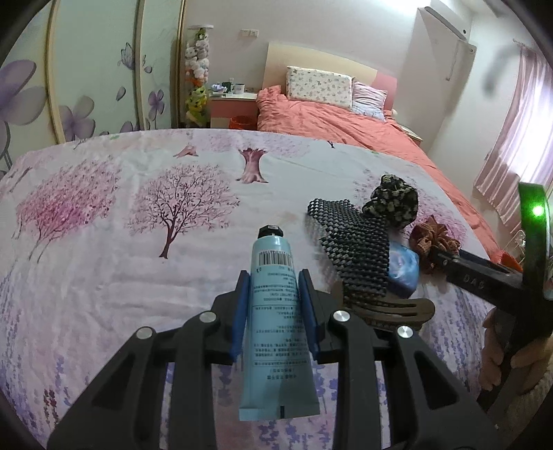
Which of the nightstand at (x=235, y=107) and the dark hair clip at (x=394, y=308) is the camera farther from?
the nightstand
Give me the range from the camera to the flowered sheet at (x=138, y=225). Report lengths in mm.
181 mm
If I'm looking through this camera, how far away is the light blue tube at (x=275, y=312)? Report lengths in mm.
92 mm
